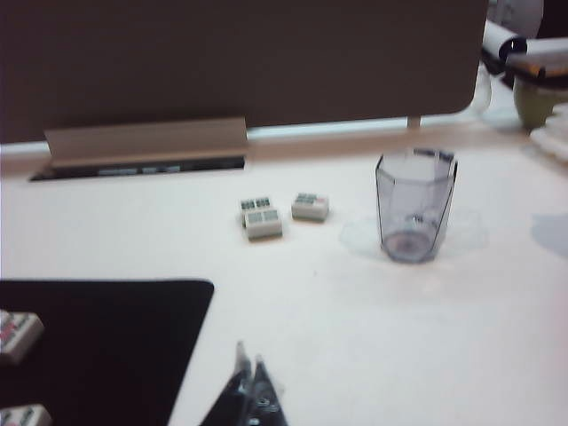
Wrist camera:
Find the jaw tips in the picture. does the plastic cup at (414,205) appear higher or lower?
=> Higher
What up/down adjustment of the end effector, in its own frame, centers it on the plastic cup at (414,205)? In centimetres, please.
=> Down 13 cm
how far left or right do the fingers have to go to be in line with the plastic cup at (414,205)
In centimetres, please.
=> Right 13 cm
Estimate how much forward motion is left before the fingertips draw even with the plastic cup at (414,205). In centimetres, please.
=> 29 cm
